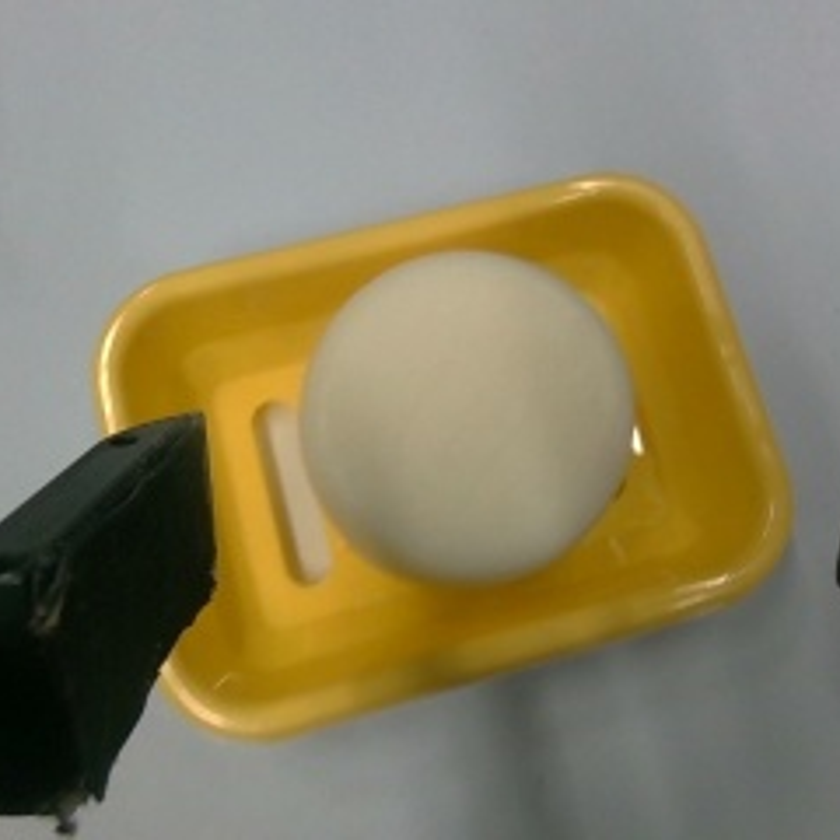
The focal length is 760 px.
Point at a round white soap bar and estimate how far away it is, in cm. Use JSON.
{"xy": [470, 379], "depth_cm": 14.0}
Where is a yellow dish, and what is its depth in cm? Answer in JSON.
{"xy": [299, 656], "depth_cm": 15.9}
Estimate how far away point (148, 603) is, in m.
0.076
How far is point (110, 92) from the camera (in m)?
0.199
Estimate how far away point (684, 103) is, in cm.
20.7
